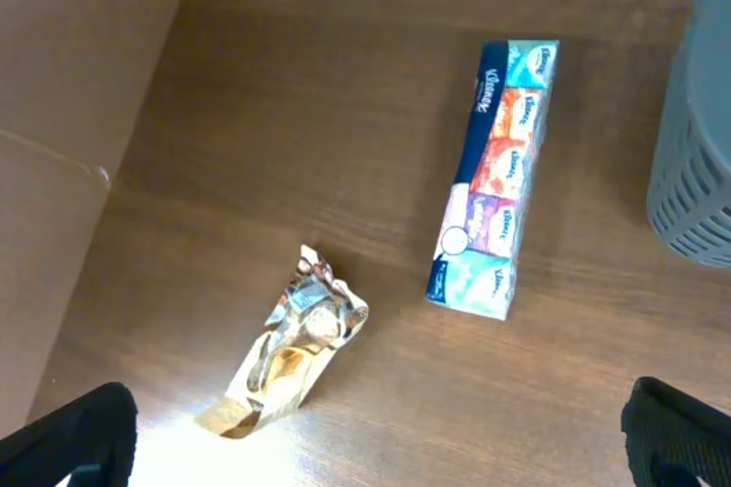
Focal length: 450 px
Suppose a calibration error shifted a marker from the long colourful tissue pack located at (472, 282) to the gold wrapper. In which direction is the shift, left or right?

left

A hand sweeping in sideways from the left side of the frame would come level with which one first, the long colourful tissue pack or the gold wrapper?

the gold wrapper

